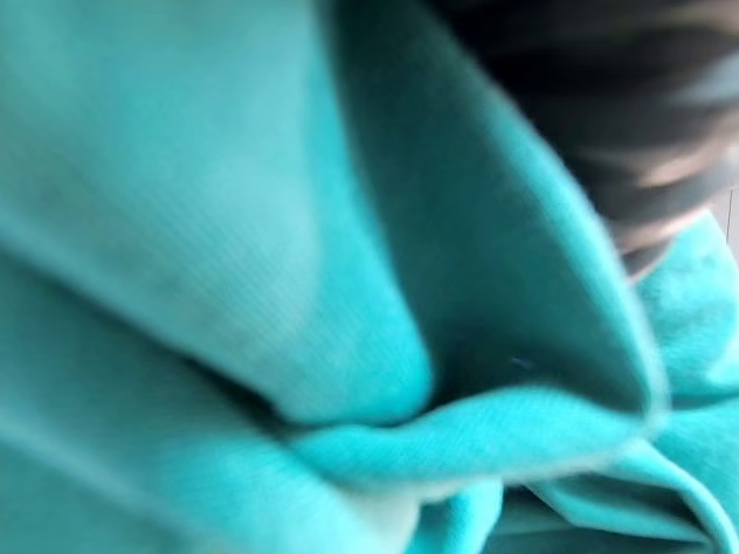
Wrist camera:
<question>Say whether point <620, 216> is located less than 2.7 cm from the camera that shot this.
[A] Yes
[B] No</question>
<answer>B</answer>
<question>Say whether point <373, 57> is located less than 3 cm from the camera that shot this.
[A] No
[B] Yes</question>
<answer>A</answer>
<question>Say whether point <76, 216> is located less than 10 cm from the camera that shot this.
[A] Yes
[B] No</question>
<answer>A</answer>
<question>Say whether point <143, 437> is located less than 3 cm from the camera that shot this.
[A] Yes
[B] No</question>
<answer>B</answer>
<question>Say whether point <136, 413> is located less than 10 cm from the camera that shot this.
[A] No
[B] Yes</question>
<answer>B</answer>
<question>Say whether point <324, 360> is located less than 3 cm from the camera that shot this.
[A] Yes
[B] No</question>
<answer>B</answer>
